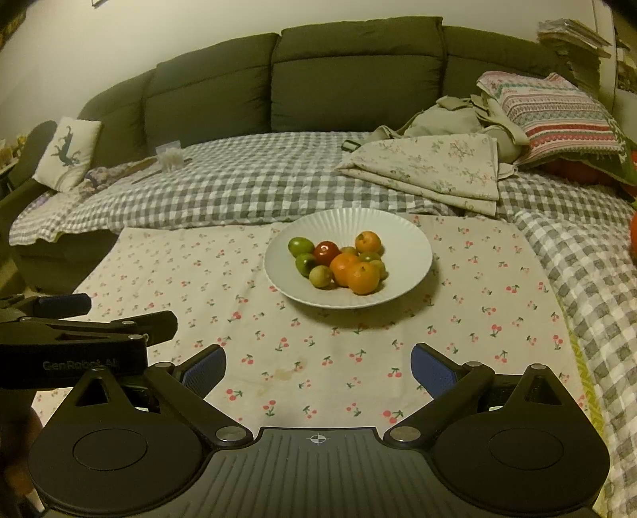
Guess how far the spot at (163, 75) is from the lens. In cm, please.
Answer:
93.9 cm
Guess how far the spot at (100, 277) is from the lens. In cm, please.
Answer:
46.7 cm
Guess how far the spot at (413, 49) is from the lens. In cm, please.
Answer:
70.9 cm
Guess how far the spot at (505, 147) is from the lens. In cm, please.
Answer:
48.9 cm
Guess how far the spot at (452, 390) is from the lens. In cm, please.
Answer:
7.3 cm
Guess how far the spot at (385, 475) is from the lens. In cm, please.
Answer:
4.5 cm
